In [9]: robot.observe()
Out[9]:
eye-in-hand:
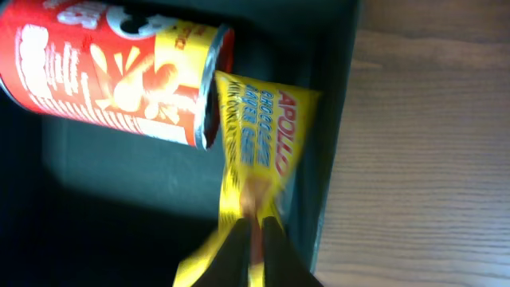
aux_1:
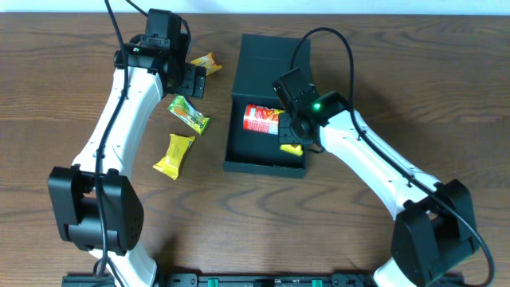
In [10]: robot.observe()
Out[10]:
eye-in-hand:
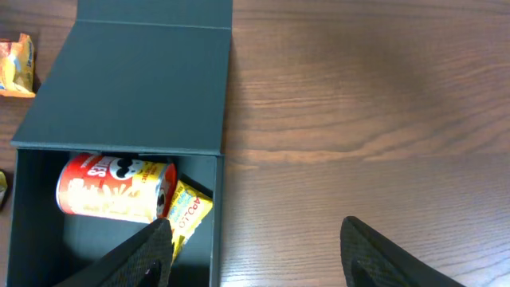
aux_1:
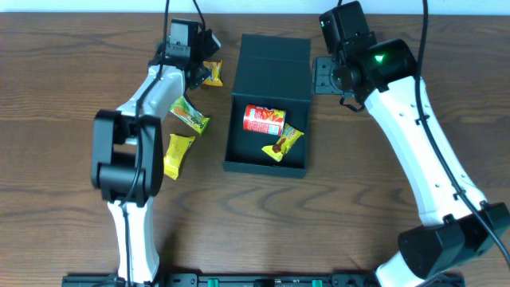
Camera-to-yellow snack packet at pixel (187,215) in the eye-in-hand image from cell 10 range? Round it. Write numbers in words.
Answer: thirty centimetres
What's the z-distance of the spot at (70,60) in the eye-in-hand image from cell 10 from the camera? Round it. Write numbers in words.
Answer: thirty centimetres
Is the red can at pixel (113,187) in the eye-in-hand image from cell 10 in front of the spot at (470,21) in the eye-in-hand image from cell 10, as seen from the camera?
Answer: yes
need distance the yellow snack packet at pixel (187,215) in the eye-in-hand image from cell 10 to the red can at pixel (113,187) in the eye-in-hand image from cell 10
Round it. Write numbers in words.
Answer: nine centimetres
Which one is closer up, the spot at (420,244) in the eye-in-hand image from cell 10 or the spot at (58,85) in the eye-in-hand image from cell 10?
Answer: the spot at (58,85) in the eye-in-hand image from cell 10
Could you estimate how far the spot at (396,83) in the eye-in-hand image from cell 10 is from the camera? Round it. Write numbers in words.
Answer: thirty-five centimetres
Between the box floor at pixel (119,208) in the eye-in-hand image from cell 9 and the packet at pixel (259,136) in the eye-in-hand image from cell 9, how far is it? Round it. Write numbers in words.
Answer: fifteen centimetres
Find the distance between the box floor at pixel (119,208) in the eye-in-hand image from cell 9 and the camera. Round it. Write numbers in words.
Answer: twenty centimetres
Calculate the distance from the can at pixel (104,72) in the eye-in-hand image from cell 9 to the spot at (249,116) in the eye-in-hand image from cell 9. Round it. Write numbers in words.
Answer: seven centimetres
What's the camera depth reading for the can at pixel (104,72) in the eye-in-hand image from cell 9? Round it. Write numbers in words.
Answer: twelve centimetres
